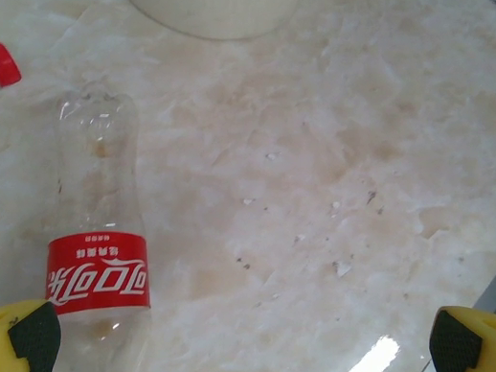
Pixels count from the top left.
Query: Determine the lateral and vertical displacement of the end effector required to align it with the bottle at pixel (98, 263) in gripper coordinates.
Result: left 8.6 cm and down 6.6 cm
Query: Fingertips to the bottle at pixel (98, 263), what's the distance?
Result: roughly 15.3 cm
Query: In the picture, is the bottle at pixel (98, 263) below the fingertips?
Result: no
